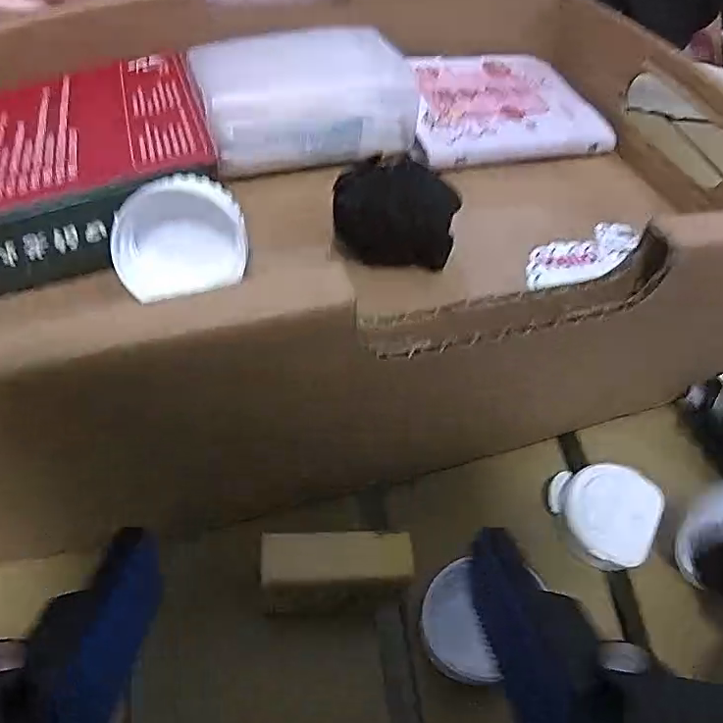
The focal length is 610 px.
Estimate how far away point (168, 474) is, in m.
0.116
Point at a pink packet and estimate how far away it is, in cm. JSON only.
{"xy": [501, 107], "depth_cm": 24.0}
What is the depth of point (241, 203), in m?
0.215
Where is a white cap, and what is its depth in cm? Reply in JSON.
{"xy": [448, 625], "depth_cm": 11.8}
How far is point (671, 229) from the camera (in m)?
0.106
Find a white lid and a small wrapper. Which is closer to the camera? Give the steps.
White lid: pixel (178, 239), depth ≈ 16.7 cm
Small wrapper: pixel (576, 253), depth ≈ 20.1 cm
Depths: 16.7 < 20.1
Closer to the camera: white lid
